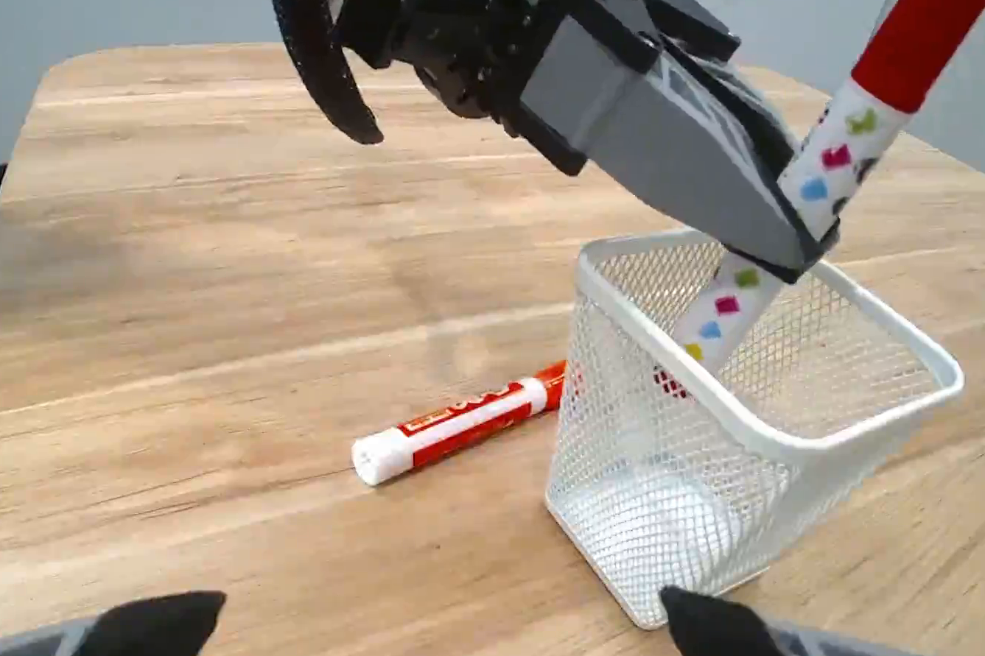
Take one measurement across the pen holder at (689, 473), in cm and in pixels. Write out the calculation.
Actual size ≈ 13.3 cm
Edge pixels: (552, 514), (834, 267)
Apparent size = √((834 − 552)² + (514 − 267)²) = 375 px
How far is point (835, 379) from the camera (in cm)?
23.9
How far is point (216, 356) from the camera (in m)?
0.328
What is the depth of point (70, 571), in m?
0.235
